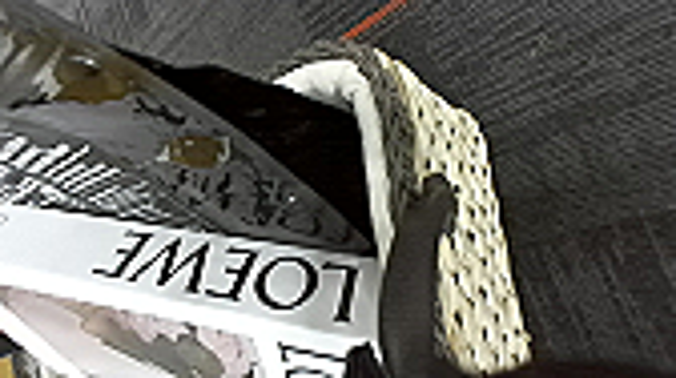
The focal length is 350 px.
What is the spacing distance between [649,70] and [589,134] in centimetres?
5.4

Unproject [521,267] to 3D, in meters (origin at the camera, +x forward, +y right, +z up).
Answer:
(0.301, 0.166, -0.065)

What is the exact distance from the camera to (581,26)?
0.26 meters

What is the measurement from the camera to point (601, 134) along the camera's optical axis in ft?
0.86

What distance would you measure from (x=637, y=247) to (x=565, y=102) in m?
0.12

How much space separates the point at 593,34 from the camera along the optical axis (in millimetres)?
260

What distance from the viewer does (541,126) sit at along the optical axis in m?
0.28

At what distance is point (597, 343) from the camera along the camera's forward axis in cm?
27.8

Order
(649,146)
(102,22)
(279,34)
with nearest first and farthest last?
(649,146) → (279,34) → (102,22)

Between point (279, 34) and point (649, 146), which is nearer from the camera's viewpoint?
point (649, 146)

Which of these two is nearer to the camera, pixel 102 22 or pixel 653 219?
pixel 653 219

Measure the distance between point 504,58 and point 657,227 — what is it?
17.0 cm

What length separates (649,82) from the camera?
24.6cm

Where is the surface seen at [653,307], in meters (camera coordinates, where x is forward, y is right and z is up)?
(0.257, 0.240, -0.085)

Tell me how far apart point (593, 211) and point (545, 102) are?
3.66 inches

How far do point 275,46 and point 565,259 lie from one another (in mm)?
375

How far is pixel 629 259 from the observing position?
0.859ft

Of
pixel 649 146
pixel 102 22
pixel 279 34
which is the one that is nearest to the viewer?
pixel 649 146

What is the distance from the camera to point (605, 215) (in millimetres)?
267

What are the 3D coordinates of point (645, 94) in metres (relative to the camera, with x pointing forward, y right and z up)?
(0.247, 0.226, 0.069)

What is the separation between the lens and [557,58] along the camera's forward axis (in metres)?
0.27

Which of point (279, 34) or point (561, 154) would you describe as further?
point (279, 34)

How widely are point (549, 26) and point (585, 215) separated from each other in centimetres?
15.2
